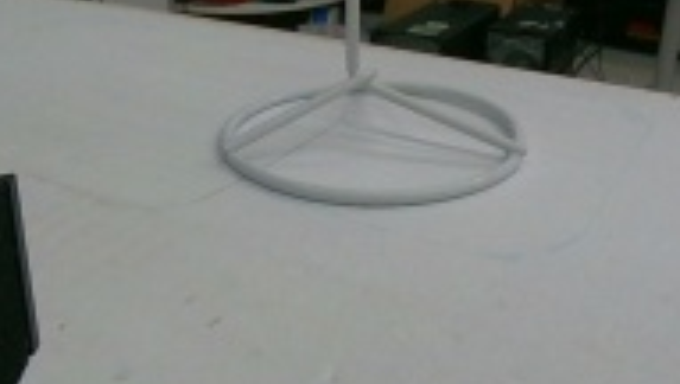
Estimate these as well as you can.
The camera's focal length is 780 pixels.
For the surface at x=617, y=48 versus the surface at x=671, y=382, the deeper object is the surface at x=617, y=48.
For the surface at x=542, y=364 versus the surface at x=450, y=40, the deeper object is the surface at x=450, y=40.
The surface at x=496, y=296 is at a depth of 9.5 inches.
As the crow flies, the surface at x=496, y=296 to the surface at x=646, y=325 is 1.7 inches.
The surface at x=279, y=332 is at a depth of 8.8 inches.
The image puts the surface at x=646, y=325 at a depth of 8.9 inches.
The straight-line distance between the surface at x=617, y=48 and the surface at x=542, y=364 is 116.9 inches.
